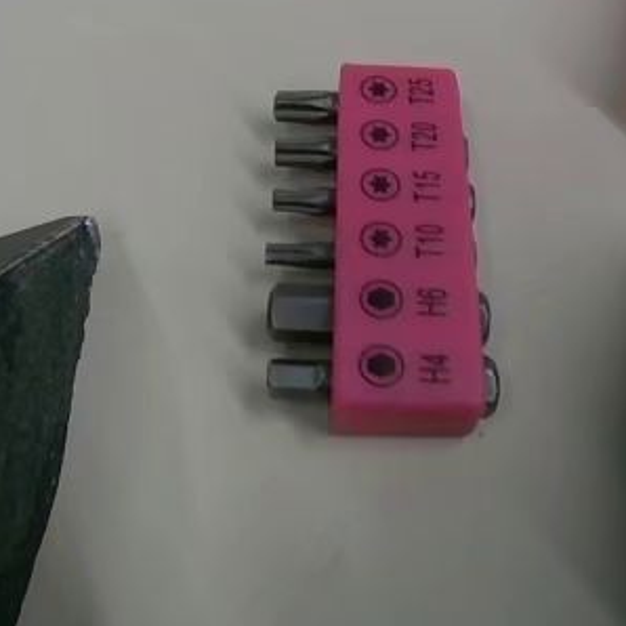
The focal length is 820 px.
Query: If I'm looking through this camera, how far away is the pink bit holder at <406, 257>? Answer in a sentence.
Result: The camera is separated from the pink bit holder at <406, 257> by 9.2 centimetres.
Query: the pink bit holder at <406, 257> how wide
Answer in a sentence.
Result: Measured across, the pink bit holder at <406, 257> comes to 2.5 centimetres.
